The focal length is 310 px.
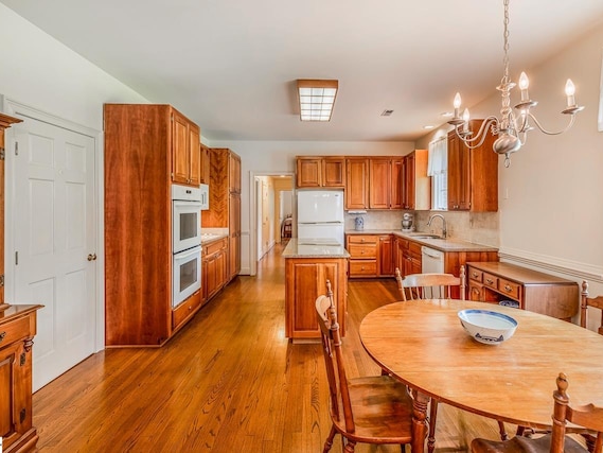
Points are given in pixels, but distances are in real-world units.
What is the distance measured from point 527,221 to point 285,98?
116 inches

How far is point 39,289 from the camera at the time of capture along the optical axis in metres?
2.31

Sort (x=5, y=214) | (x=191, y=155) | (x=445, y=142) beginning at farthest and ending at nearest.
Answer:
(x=445, y=142), (x=191, y=155), (x=5, y=214)

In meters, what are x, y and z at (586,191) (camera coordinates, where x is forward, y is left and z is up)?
(2.53, -2.24, 0.28)

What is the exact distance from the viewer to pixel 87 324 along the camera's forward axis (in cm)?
280

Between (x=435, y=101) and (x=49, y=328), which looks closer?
(x=49, y=328)

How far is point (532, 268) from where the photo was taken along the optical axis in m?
3.10

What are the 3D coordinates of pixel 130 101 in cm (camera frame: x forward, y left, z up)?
(350, 195, 142)

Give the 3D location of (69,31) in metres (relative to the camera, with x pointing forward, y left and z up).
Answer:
(2.33, 1.77, 1.49)

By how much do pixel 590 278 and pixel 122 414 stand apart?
139 inches

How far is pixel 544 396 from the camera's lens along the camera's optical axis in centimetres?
104

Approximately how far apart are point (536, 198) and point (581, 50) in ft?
4.09

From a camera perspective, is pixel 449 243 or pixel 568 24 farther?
pixel 449 243

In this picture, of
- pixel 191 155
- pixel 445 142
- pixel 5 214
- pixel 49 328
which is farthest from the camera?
pixel 445 142

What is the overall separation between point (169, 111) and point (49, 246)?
5.14 feet

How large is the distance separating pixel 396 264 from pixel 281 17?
461cm

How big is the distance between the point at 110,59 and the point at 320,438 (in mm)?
3466

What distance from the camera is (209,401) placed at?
85.9 inches

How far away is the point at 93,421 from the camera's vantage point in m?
1.94

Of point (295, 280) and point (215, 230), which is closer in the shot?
point (295, 280)

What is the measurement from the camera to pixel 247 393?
90.3 inches

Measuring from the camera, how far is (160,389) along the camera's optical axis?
2.31 metres

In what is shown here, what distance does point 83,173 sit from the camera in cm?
274
